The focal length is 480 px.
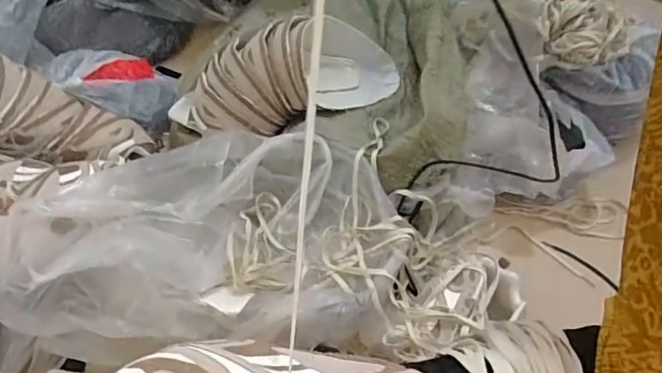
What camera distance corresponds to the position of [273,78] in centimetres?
79.0

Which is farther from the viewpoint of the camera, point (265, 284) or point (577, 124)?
point (577, 124)

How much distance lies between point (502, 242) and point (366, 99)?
351 mm

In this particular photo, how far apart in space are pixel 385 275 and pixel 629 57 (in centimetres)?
59.8

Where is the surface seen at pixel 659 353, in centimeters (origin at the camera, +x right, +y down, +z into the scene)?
(19.4, 9.8, 28.7)

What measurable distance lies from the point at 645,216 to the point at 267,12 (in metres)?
0.821

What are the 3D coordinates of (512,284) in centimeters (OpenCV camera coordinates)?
(27.0, 14.5, 71.7)

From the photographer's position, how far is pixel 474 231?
2.750 ft

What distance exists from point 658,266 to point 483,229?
55.0cm

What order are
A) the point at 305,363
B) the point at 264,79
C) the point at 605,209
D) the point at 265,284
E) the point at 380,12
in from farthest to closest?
the point at 380,12, the point at 605,209, the point at 264,79, the point at 265,284, the point at 305,363

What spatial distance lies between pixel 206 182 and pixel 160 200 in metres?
0.071

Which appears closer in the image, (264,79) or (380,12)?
(264,79)

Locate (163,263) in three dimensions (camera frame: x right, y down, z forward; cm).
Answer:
(-20.6, 9.5, 59.3)

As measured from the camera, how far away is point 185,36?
1.071 m

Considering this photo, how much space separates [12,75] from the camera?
775 millimetres

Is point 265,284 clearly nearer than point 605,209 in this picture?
Yes

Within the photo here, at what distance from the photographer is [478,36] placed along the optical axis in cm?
94.6

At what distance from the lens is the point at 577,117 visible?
0.842 metres

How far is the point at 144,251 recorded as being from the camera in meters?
0.570

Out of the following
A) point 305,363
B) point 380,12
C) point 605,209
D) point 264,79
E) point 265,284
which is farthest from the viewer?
point 380,12

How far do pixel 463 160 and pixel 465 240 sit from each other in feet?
0.456

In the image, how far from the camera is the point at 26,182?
65.9 centimetres

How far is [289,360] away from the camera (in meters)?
0.341
